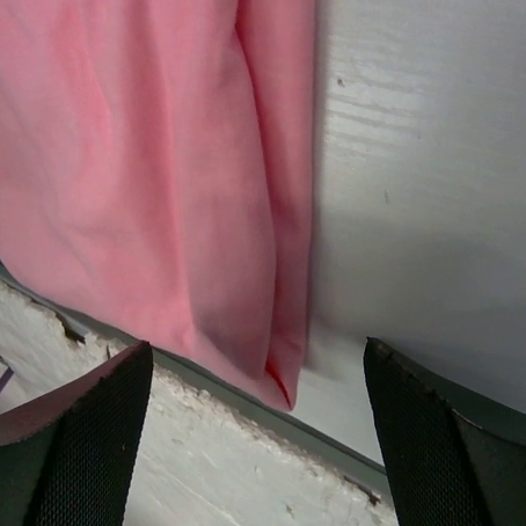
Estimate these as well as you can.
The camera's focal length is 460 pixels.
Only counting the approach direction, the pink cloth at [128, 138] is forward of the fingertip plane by 4 cm.
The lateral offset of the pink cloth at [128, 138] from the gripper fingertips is 4 cm to the left.
